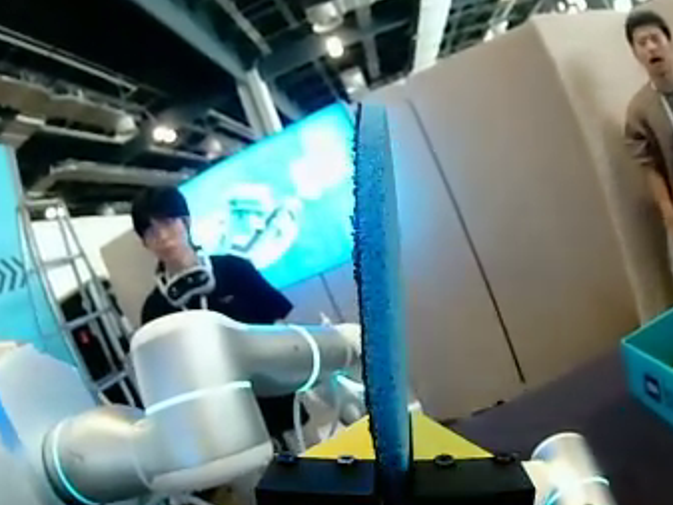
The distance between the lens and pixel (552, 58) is 1.5 m.
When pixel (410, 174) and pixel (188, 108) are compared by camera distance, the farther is pixel (188, 108).
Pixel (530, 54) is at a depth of 1.5 m.
